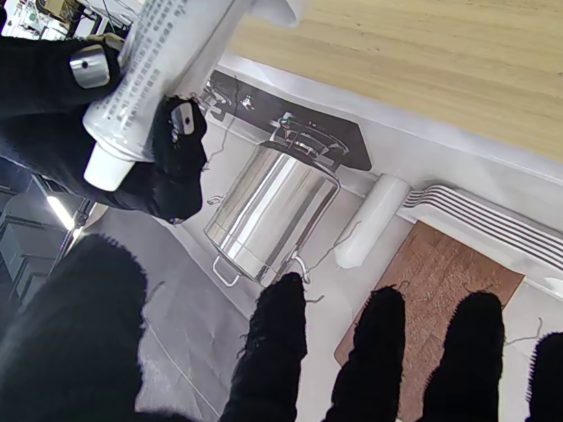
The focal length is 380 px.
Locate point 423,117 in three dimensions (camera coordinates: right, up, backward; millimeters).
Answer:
(222, 145, -570)

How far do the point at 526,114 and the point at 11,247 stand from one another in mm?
4194

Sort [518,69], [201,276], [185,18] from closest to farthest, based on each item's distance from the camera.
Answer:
1. [185,18]
2. [518,69]
3. [201,276]

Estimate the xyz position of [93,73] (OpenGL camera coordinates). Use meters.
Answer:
(-0.074, 0.054, -0.163)

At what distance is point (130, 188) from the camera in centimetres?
20.2

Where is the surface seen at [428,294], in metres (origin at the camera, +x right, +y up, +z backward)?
(0.220, -0.124, -0.533)

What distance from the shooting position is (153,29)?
15.9 centimetres

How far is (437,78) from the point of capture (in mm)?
422

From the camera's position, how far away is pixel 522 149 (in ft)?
1.50

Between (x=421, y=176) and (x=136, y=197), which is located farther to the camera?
(x=421, y=176)

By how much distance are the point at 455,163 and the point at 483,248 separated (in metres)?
0.13

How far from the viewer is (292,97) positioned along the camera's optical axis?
2.429ft

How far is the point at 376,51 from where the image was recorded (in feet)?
1.48

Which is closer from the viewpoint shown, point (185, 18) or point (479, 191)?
point (185, 18)

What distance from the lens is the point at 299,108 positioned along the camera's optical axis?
0.74 metres

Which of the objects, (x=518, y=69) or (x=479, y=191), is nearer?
(x=518, y=69)

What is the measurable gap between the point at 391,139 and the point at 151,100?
1.672 ft

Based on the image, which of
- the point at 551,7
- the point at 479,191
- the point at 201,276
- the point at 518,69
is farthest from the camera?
the point at 201,276

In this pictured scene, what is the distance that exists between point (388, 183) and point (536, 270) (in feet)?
0.82

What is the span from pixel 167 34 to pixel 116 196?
9.0cm

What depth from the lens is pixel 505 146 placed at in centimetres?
47.4

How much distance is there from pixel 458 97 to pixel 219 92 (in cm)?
58.7

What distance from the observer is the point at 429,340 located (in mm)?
512
